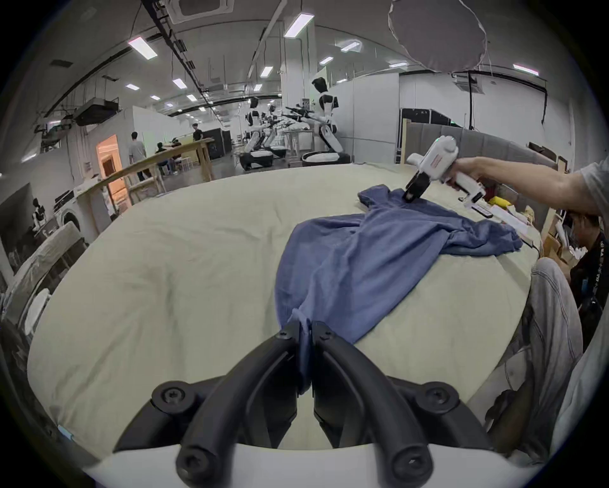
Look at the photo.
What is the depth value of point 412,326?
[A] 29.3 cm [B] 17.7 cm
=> B
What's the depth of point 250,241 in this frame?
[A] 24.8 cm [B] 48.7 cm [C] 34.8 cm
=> C
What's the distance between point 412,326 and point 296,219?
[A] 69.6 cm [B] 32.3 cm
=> B
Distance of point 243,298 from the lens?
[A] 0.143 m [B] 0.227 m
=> B
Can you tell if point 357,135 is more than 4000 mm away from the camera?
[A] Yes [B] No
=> B
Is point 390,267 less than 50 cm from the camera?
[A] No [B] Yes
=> B
